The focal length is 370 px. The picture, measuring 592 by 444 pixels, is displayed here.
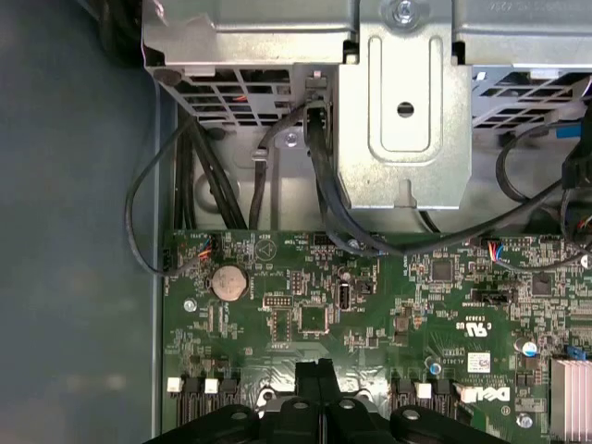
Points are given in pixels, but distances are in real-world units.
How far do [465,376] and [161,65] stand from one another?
22.3 centimetres

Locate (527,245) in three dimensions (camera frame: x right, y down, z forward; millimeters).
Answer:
(136, 11, 211)

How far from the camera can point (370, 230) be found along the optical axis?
225 mm

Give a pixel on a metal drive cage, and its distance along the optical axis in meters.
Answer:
(402, 103), 0.132 meters

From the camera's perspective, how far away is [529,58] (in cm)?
13.4

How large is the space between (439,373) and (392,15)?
0.182 m

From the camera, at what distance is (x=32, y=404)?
0.378ft

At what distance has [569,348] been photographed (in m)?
0.206

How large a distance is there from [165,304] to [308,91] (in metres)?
0.145

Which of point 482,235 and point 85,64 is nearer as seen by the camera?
point 85,64

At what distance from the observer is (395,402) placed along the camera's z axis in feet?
0.673

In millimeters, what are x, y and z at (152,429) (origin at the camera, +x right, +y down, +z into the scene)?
(-81, 116, 206)

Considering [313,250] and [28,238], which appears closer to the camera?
[28,238]

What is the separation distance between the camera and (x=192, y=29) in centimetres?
13.5

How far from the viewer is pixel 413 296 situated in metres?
0.212

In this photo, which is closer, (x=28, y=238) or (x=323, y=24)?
(x=28, y=238)

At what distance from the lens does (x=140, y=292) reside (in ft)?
0.629

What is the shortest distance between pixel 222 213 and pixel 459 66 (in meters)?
0.148
